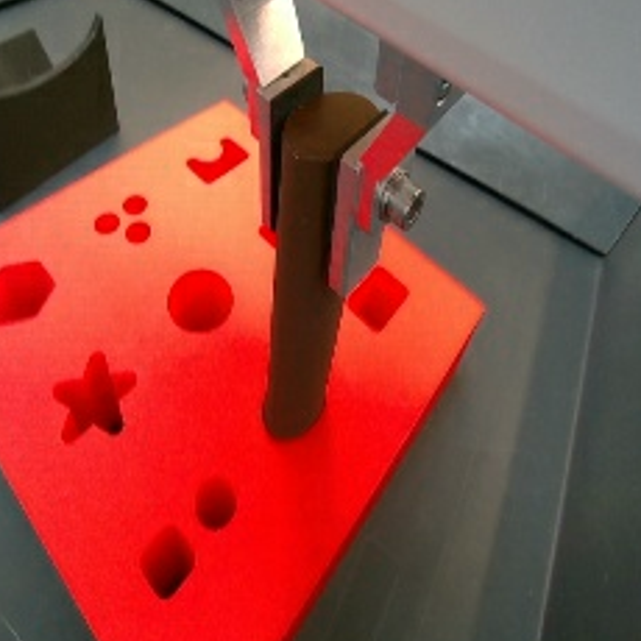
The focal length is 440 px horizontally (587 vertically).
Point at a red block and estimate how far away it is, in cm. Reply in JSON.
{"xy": [190, 539], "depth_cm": 17.7}
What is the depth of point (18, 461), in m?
0.184
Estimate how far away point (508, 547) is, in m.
0.239
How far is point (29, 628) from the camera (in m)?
0.197
